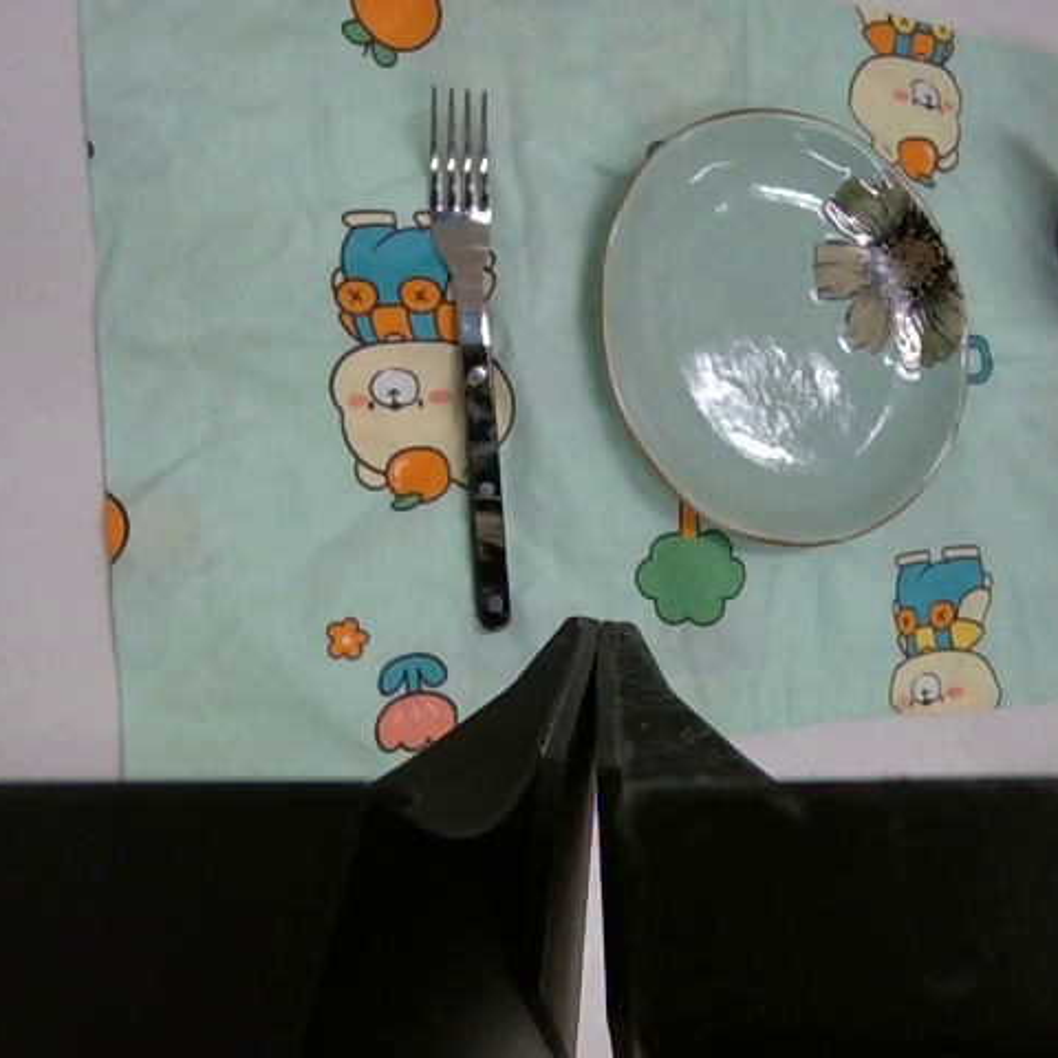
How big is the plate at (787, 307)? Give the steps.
Real span ≈ 19.8 cm
Edges: (784, 113), (784, 543)
Span in pixels = 543 − 113 = 430 px
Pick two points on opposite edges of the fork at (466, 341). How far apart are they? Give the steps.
Real span ≈ 21.6 cm
Edges: (455, 92), (480, 623)
Span in pixels = √((480 − 455)² + (623 − 92)²) = 532 px
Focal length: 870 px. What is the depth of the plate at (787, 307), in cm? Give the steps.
Depth = focal length × real span / span in pixels = 870 × 19.8 / 430 = 40.1 cm
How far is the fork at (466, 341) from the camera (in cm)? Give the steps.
Depth = focal length × real span / span in pixels = 870 × 21.6 / 532 = 35.3 cm
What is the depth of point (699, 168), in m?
0.38
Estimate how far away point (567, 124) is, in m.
0.37
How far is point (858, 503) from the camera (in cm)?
41.2
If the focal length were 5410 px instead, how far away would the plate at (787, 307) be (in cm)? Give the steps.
Depth = focal length × real span / span in pixels = 5410 × 19.8 / 430 = 249.1 cm
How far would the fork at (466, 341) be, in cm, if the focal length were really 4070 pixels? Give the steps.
Depth = focal length × real span / span in pixels = 4070 × 21.6 / 532 = 165.2 cm
